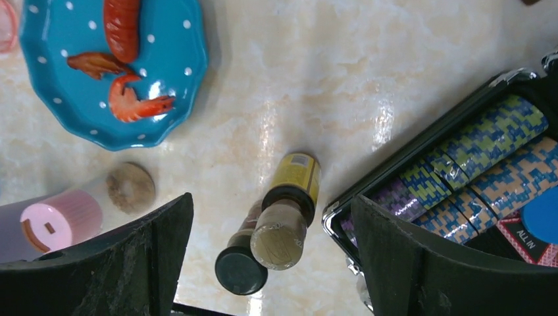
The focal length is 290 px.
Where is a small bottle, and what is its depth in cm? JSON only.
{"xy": [285, 220], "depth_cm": 15.1}
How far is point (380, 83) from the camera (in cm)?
26.5
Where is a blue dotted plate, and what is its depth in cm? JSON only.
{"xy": [62, 29], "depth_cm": 28.8}
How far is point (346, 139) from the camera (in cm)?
28.1
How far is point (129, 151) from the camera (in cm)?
31.9
